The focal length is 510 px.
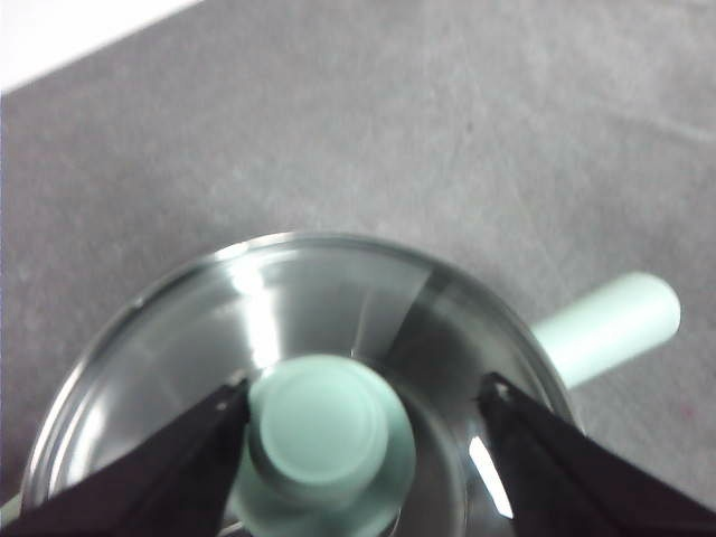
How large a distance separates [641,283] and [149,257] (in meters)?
0.289

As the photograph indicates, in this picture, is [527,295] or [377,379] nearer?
[377,379]

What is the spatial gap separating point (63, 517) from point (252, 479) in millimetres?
49

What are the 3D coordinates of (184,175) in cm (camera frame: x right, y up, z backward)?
(-13.5, 6.9, -37.7)

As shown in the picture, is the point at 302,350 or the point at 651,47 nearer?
the point at 302,350

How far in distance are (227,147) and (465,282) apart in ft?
0.902

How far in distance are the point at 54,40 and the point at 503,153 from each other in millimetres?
377

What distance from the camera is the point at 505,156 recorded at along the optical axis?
0.408 metres

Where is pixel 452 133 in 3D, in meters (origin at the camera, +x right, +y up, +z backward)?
(0.070, 0.111, -0.416)

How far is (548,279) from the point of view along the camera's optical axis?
0.353m

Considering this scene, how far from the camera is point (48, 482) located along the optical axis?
14.2cm

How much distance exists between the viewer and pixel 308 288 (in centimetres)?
18.0

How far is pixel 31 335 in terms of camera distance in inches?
12.17

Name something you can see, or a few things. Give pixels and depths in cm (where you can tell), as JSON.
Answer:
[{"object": "green knob", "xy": [323, 432], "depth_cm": 11.1}, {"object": "glass lid", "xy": [312, 303]}]

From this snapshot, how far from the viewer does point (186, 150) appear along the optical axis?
389mm

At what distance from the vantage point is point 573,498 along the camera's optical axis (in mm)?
78

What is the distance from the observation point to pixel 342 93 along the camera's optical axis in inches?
17.00

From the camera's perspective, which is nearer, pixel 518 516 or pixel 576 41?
pixel 518 516
